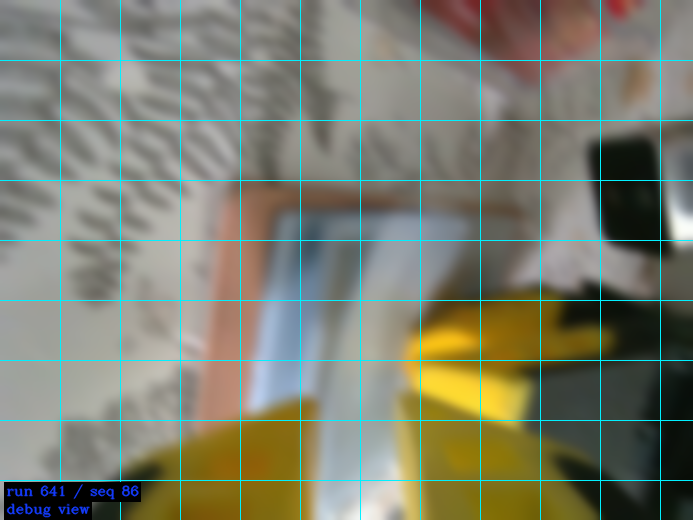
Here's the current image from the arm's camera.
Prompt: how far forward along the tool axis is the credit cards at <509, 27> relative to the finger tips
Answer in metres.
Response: 0.073 meters in the pointing direction.

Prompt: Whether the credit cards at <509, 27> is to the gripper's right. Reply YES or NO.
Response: YES

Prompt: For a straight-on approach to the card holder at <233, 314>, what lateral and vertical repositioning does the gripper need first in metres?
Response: You'd go 0.031 meters to the left and 0.014 meters up.

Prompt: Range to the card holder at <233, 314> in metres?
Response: That's 0.104 meters.

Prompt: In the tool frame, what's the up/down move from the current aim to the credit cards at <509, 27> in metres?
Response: A correction of 0.080 meters up.

